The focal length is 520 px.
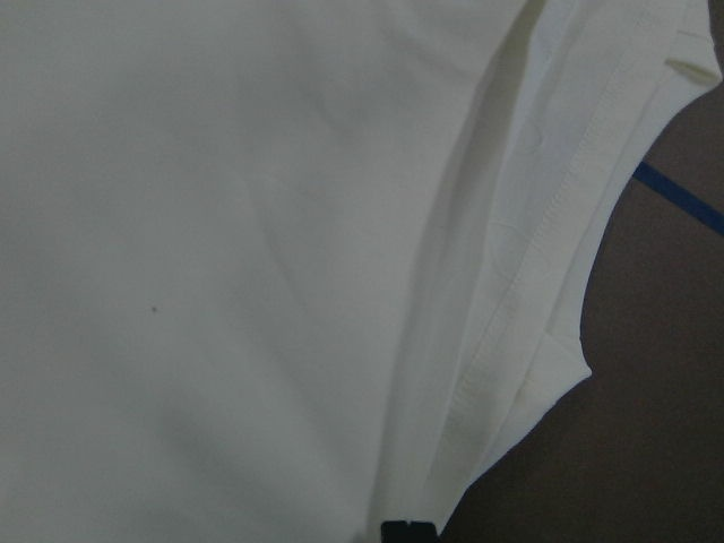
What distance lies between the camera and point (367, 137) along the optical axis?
21.2 cm

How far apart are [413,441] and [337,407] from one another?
2.9cm

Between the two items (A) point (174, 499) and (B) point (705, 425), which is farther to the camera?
(B) point (705, 425)

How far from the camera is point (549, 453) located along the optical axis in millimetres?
197

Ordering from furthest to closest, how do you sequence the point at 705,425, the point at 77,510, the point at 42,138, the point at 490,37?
the point at 490,37, the point at 705,425, the point at 42,138, the point at 77,510

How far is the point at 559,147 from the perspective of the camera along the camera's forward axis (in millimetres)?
226

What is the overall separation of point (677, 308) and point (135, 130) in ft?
0.76

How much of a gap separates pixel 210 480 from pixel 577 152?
19.4 centimetres

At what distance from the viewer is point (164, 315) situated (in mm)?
181

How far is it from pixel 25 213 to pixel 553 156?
20.5 cm

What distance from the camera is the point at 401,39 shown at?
227 millimetres

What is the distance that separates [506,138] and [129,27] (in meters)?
0.16

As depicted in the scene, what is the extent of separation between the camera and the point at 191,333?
0.595 ft

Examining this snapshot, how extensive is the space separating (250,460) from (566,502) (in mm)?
117

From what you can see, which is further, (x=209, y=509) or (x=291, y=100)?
(x=291, y=100)

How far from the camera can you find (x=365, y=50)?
22.2cm

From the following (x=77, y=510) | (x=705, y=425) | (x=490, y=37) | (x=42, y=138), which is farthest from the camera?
(x=490, y=37)

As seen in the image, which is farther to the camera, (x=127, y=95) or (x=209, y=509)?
(x=127, y=95)

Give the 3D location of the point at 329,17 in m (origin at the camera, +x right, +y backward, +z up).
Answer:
(-0.014, -0.223, 0.108)

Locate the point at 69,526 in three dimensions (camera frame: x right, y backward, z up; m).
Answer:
(-0.090, -0.160, -0.079)

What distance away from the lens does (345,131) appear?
211mm

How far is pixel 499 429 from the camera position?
0.19 meters

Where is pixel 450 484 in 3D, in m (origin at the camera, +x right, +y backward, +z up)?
(0.030, -0.178, -0.073)
